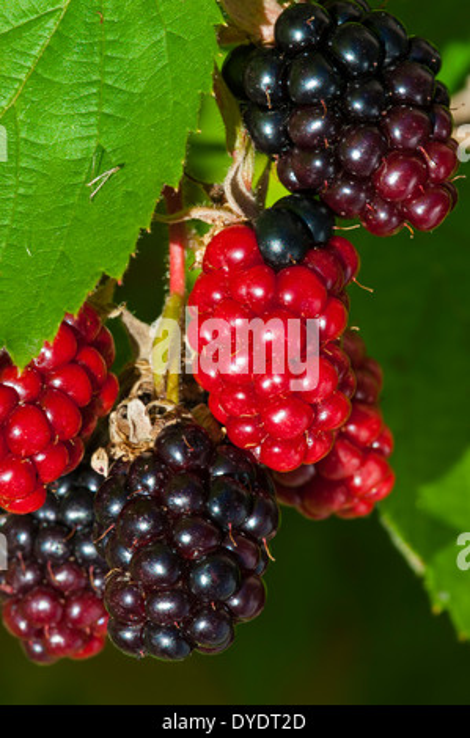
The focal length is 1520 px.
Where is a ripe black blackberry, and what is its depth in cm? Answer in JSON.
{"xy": [183, 544], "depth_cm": 13.1}
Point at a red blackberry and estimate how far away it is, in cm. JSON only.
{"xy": [274, 339], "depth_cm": 12.8}
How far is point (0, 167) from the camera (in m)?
0.130
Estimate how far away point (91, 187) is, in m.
0.129
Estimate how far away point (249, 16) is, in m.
0.133
